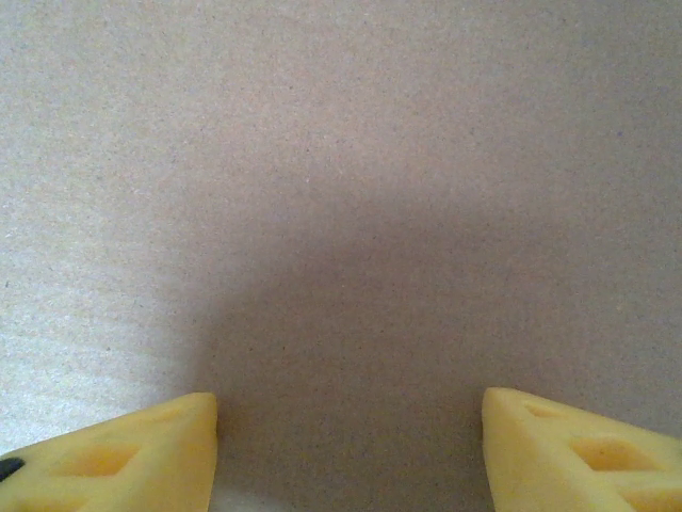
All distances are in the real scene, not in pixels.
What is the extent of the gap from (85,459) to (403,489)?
0.210 feet

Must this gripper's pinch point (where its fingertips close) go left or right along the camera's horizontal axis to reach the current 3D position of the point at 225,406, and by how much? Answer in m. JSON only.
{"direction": "left", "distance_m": 0.029}

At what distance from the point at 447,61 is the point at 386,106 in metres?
0.019

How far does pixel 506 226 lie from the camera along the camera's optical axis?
3.84 inches

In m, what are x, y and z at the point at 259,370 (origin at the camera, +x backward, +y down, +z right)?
(-0.097, 0.025, -0.019)

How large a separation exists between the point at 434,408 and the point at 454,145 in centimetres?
6.1

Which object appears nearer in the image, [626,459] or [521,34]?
[626,459]

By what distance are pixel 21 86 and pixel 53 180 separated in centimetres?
2.7

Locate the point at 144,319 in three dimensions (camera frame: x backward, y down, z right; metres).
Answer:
(-0.099, 0.014, -0.047)

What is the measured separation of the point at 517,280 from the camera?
3.79 inches

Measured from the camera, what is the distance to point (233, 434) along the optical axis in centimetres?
9.6

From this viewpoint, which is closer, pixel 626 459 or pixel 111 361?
pixel 626 459

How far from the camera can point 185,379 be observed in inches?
3.85

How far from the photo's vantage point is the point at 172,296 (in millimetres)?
100

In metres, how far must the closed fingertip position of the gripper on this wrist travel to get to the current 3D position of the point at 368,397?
0.006

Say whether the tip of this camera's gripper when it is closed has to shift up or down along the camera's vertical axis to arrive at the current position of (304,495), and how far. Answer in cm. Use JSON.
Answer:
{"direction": "down", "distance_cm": 1.9}

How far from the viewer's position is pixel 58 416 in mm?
98

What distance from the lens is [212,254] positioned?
10.0 cm

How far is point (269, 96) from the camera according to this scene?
0.338 ft

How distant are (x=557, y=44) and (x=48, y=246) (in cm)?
13.3

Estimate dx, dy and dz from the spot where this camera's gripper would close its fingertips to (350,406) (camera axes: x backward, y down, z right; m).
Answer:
(-0.003, -0.001, 0.000)

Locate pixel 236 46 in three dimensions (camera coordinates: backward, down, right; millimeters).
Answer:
(-105, -54, -26)

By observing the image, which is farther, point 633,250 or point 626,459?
point 633,250

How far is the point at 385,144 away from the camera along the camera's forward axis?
10.1 cm

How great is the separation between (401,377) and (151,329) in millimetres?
59
